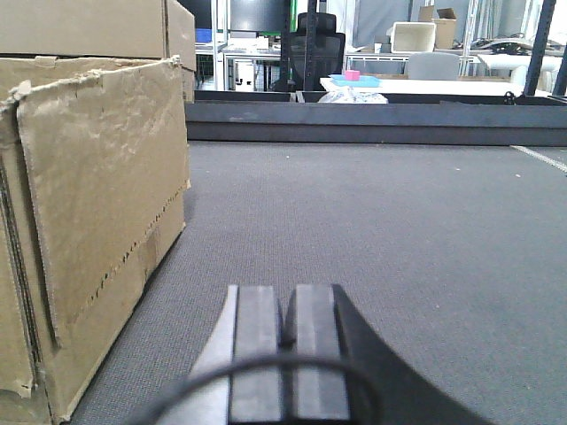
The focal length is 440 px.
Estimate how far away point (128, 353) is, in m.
0.334
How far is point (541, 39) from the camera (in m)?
1.897
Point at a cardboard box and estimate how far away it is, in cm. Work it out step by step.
Pixel: (93, 142)
Edges: (93, 71), (93, 374)
Size in the image = 374 − 71 = 303 px
Actual size ≈ 20.6 cm
Distance from the camera = focal length × actual size / size in the image = 440 × 20.6 / 303 = 29.9 cm
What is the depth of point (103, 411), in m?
0.285
